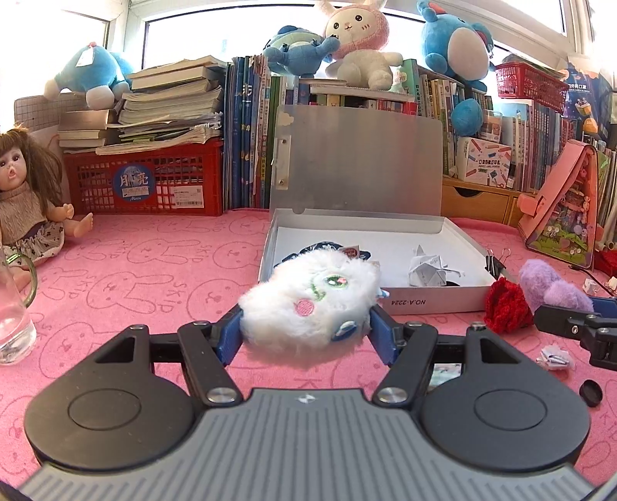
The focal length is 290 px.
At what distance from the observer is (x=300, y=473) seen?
38 mm

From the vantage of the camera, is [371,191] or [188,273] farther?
[371,191]

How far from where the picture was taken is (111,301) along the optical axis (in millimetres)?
258

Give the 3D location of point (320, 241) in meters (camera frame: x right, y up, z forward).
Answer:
(0.018, 0.002, 0.424)

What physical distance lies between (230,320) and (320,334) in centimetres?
3.9

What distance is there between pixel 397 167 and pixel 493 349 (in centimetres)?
46.3

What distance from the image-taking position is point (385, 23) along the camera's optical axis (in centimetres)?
47.1

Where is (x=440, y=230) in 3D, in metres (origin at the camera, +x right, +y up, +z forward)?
(0.233, 0.020, 0.473)

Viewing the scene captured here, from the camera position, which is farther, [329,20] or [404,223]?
[329,20]

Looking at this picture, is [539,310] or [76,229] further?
[76,229]

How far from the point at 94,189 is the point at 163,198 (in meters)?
0.181

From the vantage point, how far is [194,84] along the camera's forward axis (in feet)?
1.369

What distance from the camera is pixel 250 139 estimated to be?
0.486 metres

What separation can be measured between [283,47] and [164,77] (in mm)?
235

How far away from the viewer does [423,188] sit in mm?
495

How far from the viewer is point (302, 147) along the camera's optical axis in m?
0.491

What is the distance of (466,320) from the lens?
267mm

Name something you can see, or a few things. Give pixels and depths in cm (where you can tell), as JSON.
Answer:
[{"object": "white fluffy plush", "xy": [311, 305], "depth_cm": 12.9}, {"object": "doll", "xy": [27, 208]}, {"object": "black cap", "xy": [591, 392]}, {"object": "open grey box", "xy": [428, 305], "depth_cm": 27.0}]
